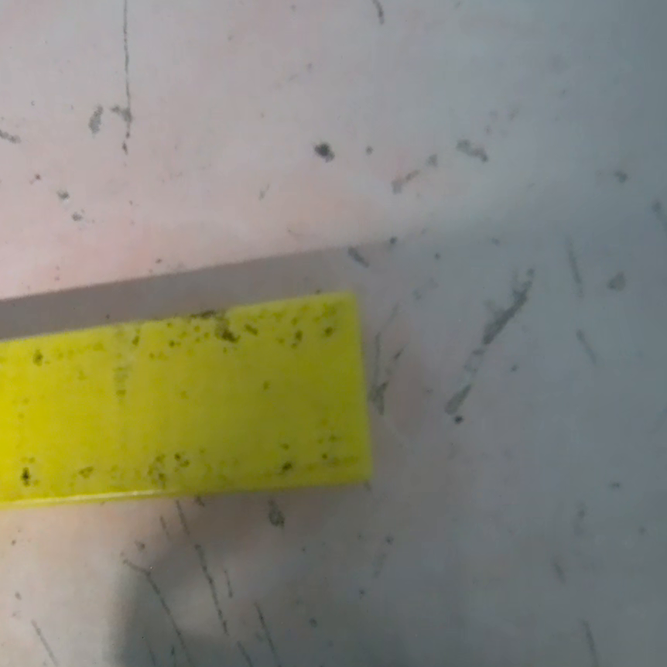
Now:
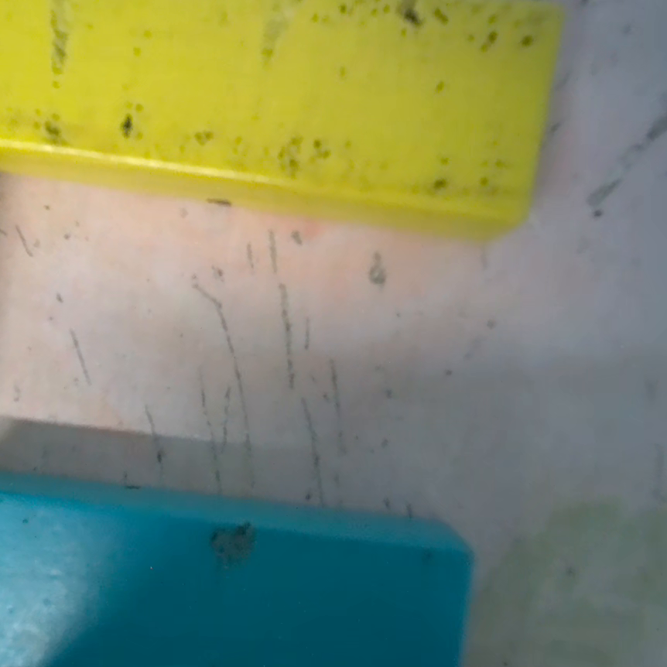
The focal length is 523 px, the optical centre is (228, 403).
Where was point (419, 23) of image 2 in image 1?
[235, 340]
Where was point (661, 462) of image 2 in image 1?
[590, 638]
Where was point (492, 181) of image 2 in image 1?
[331, 454]
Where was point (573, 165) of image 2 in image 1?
[424, 383]
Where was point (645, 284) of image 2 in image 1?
[522, 473]
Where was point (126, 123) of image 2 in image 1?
[24, 474]
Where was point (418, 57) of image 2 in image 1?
[241, 367]
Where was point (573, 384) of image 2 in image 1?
[482, 580]
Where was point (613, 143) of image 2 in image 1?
[454, 355]
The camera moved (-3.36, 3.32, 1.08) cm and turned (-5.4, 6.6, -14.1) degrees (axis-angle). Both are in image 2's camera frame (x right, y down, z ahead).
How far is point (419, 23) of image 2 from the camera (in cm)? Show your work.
Match in image 1: (235, 340)
Lens distortion: small, but non-square pixels can throw off triangulation
Depth: about 7.8 cm
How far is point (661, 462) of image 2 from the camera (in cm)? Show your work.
Match in image 1: (590, 638)
Lens distortion: small, but non-square pixels can throw off triangulation
Depth: about 9.2 cm
